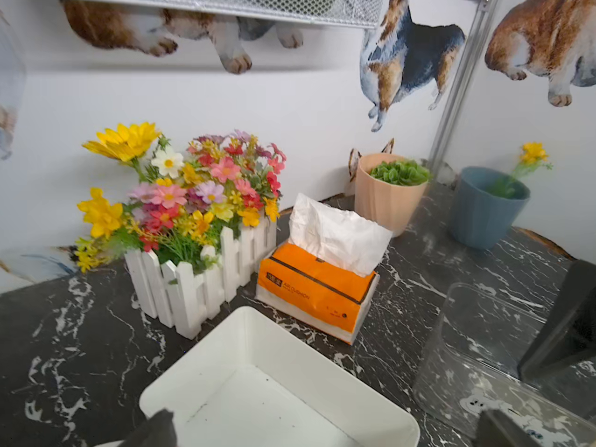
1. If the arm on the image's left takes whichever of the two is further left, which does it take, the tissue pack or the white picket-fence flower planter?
The white picket-fence flower planter.
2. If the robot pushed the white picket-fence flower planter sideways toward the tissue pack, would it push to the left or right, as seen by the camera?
Right.
